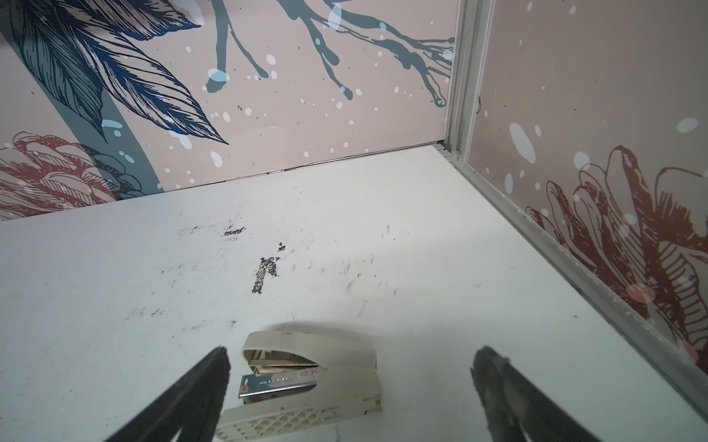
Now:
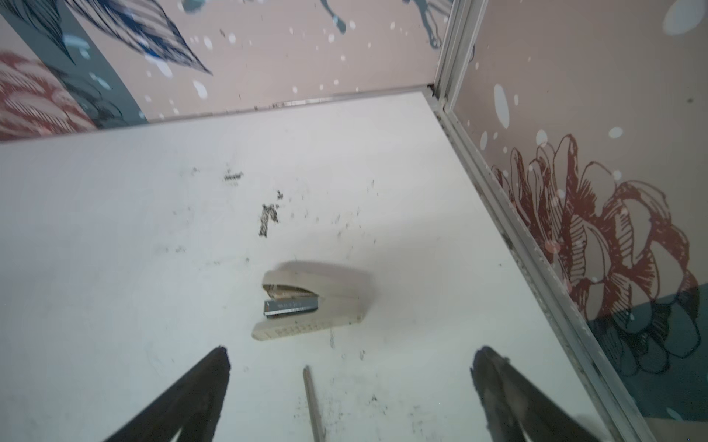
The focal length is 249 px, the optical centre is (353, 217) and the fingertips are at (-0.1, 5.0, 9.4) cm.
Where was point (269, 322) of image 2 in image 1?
[244, 409]
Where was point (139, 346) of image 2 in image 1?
out of view
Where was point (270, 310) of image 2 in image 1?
[248, 391]
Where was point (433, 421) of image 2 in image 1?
out of view
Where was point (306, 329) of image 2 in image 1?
[299, 423]
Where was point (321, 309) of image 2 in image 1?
[320, 387]
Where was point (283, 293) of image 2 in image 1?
[270, 365]
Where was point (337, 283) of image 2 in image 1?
[344, 345]
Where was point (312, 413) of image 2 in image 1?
out of view
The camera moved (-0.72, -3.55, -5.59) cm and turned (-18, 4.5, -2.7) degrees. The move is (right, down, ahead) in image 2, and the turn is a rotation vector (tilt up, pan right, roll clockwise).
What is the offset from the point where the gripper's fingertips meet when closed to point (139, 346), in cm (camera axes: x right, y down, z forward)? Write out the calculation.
In image 1: out of view, so can't triangulate
Depth ≈ 24.3 cm
Right of the camera ≈ -21.0 cm
Down from the camera ≈ 11.9 cm
Offset = (right, down, depth) - fingertips = (-21.0, 11.9, 24.3) - (-0.1, 5.0, 9.4) = (-20.9, 6.9, 14.9) cm
Between the fingers? no
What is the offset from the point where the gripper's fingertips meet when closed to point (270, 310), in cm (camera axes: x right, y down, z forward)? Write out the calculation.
In image 1: (248, 391)
Lens distortion: small
Corrected for the turn = (248, 391) rotated by (18, -4.5, 2.7) degrees = (236, 292)
Shift in x = 236 - 270 = -34 px
Pixels from centre = 236 - 353 = -117 px
Depth = (focal length × move right - pixels from centre × move ahead) / shift = (249 × (-0.72) - (-117) × (-5.59)) / (-34) = (-179.28 - 654.03) / (-34) = -833.31 / (-34) = 24.5 cm
Right of the camera ≈ -8.2 cm
Down from the camera ≈ 8.6 cm
Offset = (right, down, depth) - fingertips = (-8.2, 8.6, 24.5) - (-0.1, 5.0, 9.4) = (-8.1, 3.6, 15.1) cm
Between the fingers? no
